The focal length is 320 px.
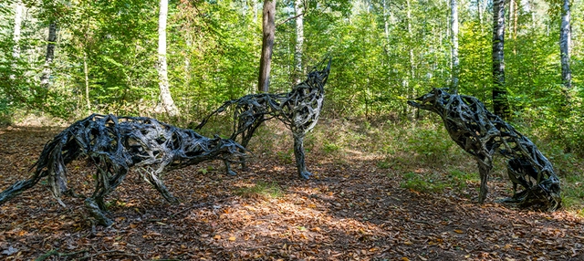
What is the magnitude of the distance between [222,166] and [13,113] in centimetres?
965

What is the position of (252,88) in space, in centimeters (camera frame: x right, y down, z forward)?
(-158, -165, 1257)

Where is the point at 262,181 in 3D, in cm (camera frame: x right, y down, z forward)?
(-60, 103, 643)

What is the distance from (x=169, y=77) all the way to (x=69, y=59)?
282 cm

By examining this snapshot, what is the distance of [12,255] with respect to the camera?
10.4ft

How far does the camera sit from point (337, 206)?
17.2 ft

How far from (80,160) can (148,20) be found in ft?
22.6

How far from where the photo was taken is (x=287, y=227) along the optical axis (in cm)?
426

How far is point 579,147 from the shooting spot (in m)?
7.62

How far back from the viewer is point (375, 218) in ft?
15.8

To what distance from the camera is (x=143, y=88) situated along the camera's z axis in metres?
9.36

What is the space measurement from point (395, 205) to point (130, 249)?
4.00 m

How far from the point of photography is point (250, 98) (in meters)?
6.59

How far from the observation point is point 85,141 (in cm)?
360

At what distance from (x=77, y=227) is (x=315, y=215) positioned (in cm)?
310

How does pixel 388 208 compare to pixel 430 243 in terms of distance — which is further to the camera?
pixel 388 208

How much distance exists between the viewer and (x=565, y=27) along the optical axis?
9.43m

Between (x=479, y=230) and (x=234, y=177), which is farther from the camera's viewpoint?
(x=234, y=177)

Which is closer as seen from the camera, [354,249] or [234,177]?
[354,249]

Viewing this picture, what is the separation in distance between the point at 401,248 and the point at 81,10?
10.0m

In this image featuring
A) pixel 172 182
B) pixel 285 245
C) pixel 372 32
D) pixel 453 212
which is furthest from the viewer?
pixel 372 32

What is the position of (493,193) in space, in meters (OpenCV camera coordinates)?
(3.77, 1.17, 5.91)

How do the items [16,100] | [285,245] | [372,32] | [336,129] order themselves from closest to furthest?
[285,245] < [16,100] < [336,129] < [372,32]
